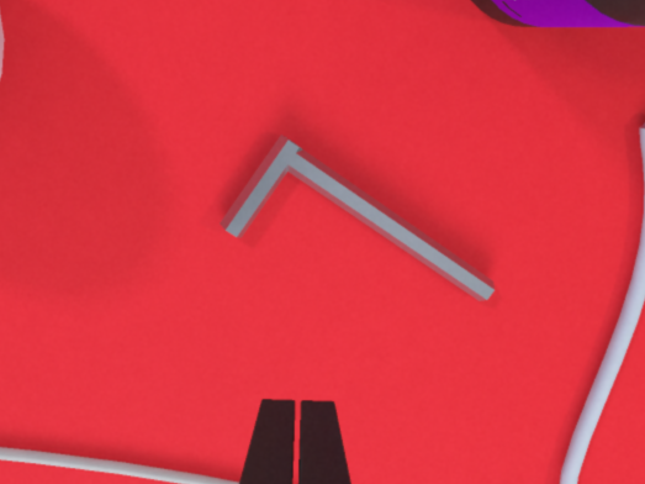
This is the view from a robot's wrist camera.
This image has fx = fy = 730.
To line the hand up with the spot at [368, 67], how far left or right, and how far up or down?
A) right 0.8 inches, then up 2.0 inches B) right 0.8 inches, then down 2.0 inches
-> A
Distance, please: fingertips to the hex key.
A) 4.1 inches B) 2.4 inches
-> A
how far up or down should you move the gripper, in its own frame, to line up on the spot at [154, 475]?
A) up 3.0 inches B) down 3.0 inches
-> B
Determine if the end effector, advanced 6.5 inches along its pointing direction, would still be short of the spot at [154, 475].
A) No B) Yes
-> A
